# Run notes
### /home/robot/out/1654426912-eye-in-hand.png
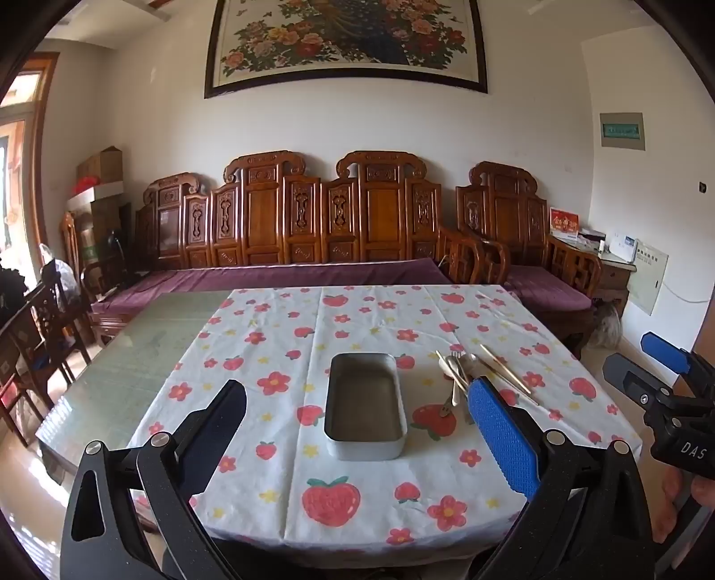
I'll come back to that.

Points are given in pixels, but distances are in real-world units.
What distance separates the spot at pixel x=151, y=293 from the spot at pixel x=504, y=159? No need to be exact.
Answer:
About 2.3 meters.
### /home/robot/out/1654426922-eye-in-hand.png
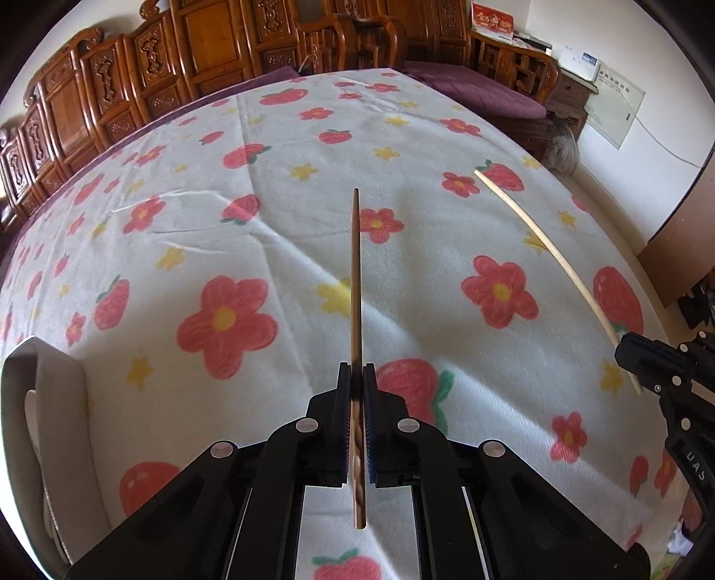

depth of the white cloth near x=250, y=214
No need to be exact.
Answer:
About 0.2 meters.
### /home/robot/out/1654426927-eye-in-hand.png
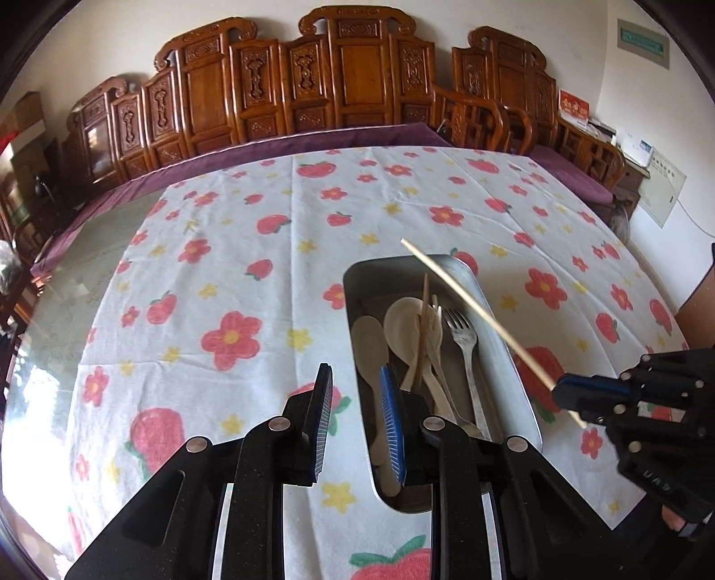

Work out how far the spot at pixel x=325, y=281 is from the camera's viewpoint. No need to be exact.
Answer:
About 0.3 meters.
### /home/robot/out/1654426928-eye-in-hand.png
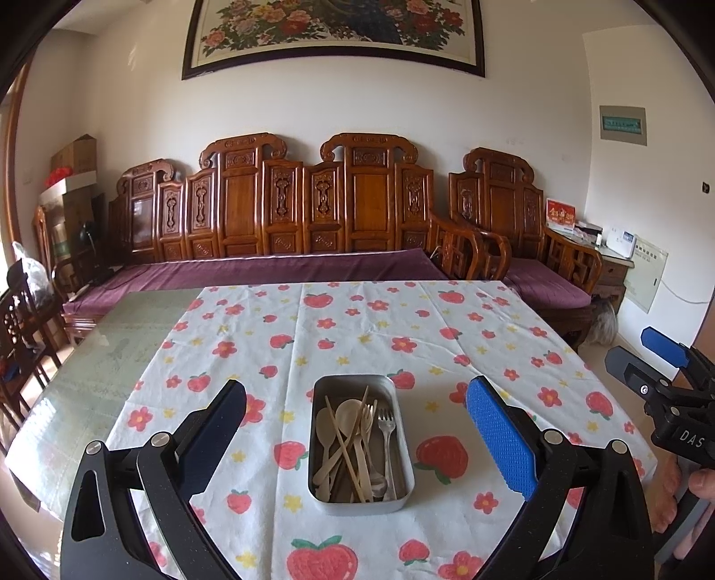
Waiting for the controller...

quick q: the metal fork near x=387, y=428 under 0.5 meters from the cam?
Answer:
Yes.
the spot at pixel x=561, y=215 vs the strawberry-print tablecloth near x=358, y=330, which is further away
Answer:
The spot at pixel x=561, y=215.
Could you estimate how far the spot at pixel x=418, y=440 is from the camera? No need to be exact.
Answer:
About 0.4 meters.
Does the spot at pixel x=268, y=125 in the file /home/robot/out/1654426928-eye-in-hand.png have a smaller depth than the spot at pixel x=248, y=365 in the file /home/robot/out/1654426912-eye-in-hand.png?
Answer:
No.
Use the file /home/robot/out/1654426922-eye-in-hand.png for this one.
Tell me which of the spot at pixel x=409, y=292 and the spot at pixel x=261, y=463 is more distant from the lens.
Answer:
The spot at pixel x=409, y=292.
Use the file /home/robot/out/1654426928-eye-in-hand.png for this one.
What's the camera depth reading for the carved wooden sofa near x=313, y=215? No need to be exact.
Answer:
About 1.4 meters.
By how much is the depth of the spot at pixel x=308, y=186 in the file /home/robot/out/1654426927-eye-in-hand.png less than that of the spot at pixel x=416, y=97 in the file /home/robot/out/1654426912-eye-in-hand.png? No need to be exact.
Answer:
0.8 meters.
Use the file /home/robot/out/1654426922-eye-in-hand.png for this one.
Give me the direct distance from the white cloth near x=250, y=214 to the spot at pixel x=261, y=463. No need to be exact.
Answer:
About 0.2 meters.
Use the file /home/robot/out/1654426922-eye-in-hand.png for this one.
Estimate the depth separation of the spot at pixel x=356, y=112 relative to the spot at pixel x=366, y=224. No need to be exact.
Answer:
About 0.1 meters.
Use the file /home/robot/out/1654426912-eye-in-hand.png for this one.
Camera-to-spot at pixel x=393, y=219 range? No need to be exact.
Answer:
About 1.5 meters.
